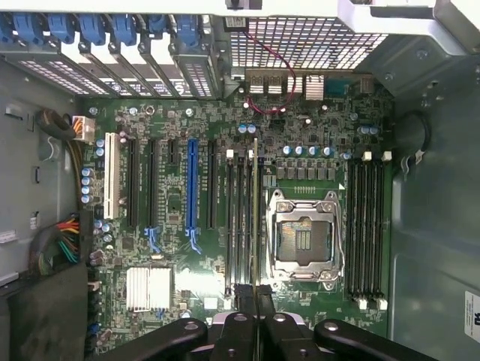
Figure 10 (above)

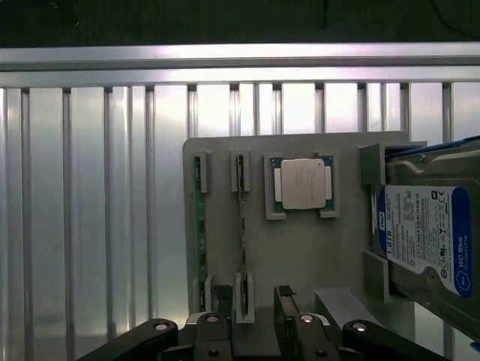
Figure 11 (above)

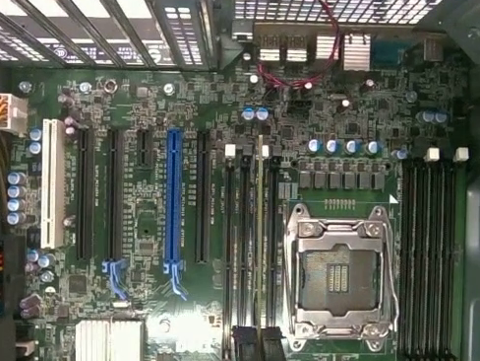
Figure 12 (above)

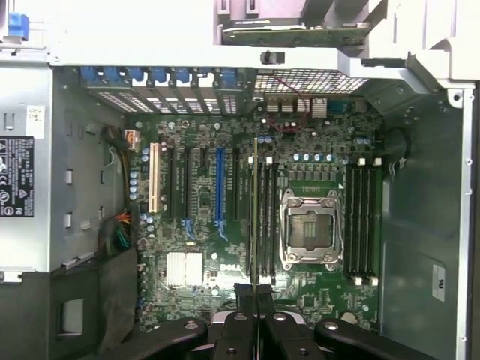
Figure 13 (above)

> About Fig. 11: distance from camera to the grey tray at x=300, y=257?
It's 26.8 cm away.
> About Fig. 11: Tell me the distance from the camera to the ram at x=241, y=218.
26.0 cm from the camera.
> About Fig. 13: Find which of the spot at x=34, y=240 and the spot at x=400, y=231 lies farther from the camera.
The farther one is the spot at x=400, y=231.
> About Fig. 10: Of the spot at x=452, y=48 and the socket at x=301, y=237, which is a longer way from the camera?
The socket at x=301, y=237, I'd say.
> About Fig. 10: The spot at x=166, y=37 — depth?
Somewhere near 19.8 cm.
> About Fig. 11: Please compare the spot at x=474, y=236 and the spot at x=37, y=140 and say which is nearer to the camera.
The spot at x=474, y=236 is in front.
